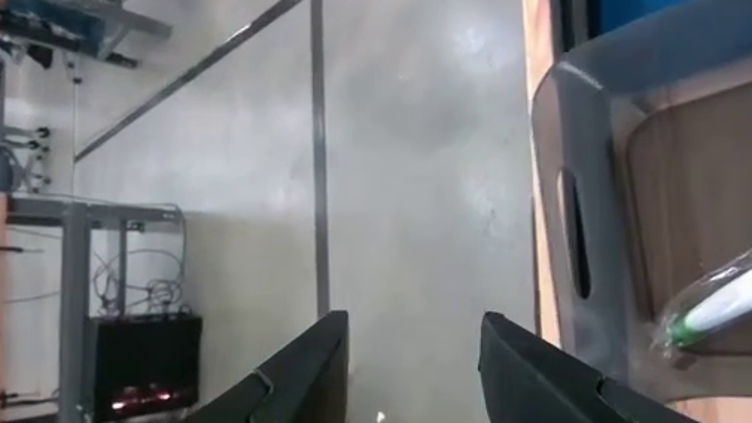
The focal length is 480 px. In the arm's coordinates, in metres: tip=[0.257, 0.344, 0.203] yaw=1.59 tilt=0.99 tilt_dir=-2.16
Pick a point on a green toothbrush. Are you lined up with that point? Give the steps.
Green toothbrush: at (751, 285)
Spot straight below the gripper: (707, 329)
Offset right in the image ≈ 0.019 m
Offset up in the image ≈ 0.019 m
Image right, in the arm's axes = (cos(yaw), sin(yaw)) = (cos(1.59), sin(1.59)) = (-0.019, 1.000)
Image up, in the arm's axes = (-sin(yaw), cos(yaw)) = (-1.000, -0.019)
Move = offset right × image right + offset up × image up = 0.019 × (-0.019, 1.000) + 0.019 × (-1.000, -0.019) = (-0.019, 0.019) m
Goal = tip + move = (0.257, 0.344) + (-0.019, 0.019) = (0.238, 0.363) m
Distance to move = √((-0.019)² + 0.019²) = 0.027 m
Lined up (within 0.02 m)? 0.027 ≥ 0.02, so no
